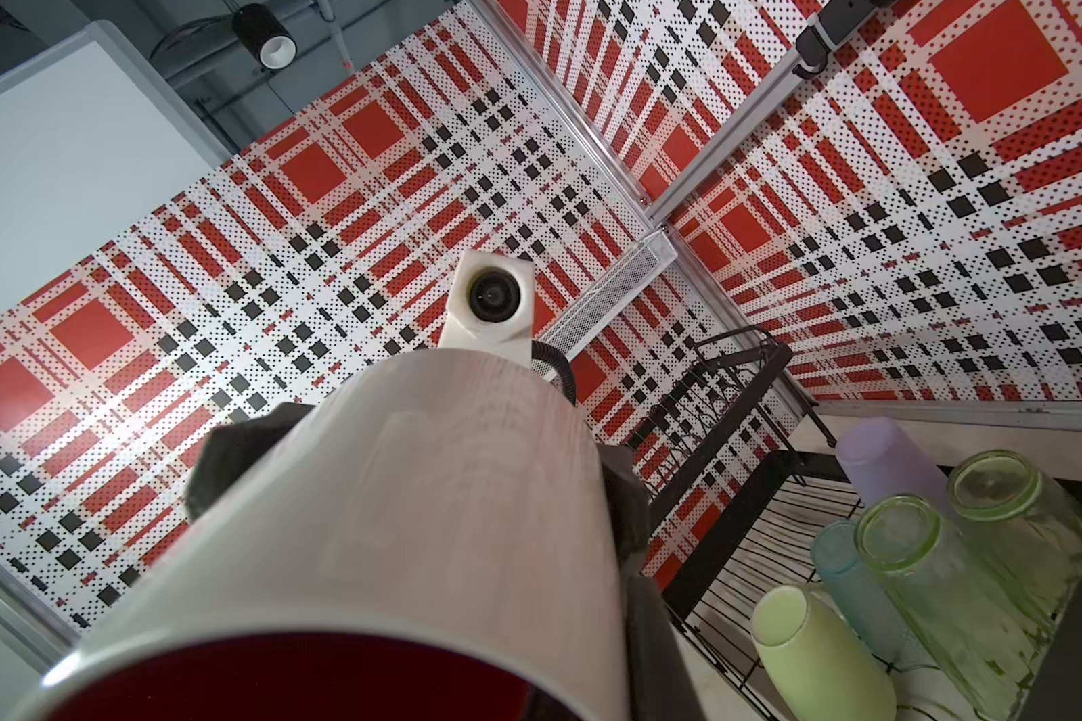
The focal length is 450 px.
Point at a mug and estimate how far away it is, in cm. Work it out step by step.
Location: (833, 685)
Edges: (784, 699), (860, 641)
Span in pixels = sqrt((860 - 784)^2 + (699 - 641)^2) = 96 px
Actual span ≈ 7.6 cm
Depth = focal length * actual span / span in pixels = 450 * 7.6 / 96 = 35.6 cm
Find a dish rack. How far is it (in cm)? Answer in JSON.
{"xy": [798, 494], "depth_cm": 67.9}
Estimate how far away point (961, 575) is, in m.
0.305
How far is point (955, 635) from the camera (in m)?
0.314
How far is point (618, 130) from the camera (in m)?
0.778
